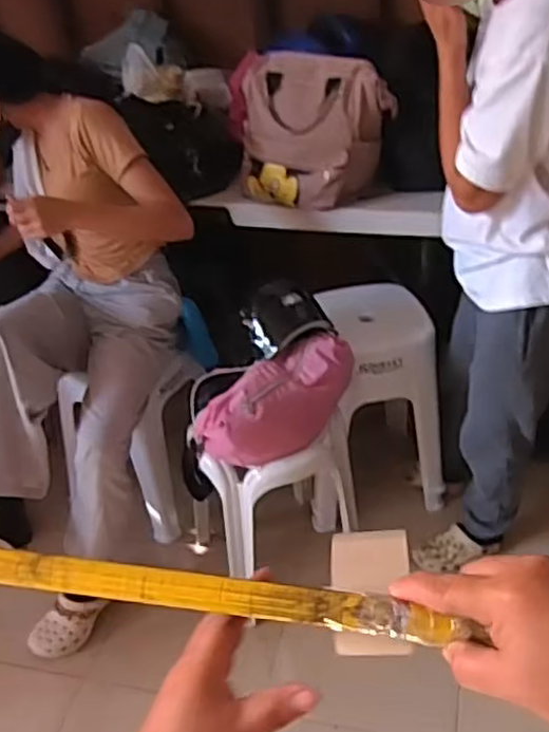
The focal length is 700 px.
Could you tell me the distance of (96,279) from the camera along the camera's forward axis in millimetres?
1593

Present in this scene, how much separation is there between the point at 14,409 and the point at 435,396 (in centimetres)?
92.2

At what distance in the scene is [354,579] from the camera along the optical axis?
45.5cm

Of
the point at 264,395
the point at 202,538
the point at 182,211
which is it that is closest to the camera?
the point at 264,395

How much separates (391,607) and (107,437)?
1129 mm

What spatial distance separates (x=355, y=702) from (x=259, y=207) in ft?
3.610

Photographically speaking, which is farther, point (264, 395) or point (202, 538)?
point (202, 538)

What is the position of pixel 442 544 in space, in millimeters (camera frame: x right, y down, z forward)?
(408, 438, 1657)

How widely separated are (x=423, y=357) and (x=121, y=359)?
0.665 m

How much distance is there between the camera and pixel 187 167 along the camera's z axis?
166.0 centimetres

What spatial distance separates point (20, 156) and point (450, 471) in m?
1.241

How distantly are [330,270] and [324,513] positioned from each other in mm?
652

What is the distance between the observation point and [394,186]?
1681 mm

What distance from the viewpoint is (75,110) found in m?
1.412

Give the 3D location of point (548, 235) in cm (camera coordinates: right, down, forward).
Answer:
(44.0, -20.2, 115.4)

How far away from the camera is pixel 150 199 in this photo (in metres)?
1.454

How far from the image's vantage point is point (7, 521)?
4.702 feet

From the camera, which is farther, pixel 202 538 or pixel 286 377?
pixel 202 538

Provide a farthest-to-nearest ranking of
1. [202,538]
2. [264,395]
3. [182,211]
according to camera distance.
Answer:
[202,538]
[182,211]
[264,395]

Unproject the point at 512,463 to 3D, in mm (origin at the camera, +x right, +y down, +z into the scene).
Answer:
(509, 214, 1478)

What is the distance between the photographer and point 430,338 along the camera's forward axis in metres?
1.593

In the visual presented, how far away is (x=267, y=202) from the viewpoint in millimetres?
1629
